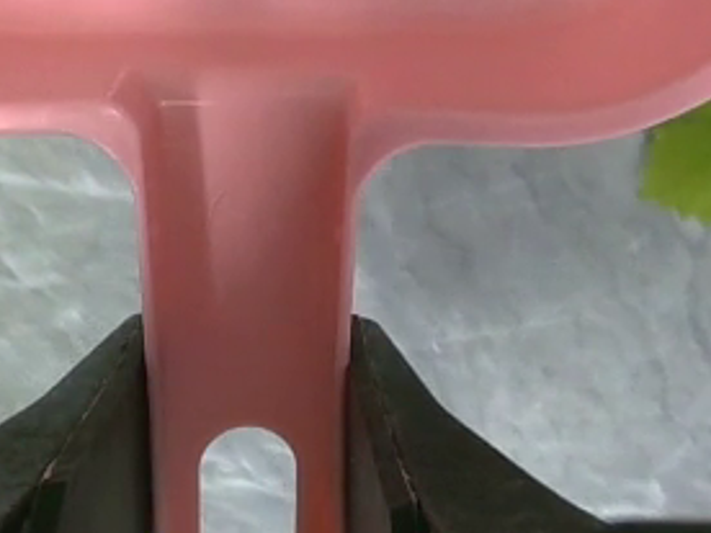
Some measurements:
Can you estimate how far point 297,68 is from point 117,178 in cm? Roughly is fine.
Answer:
9
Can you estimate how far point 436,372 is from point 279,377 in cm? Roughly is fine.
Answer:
12
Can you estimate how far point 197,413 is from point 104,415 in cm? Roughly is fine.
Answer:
3
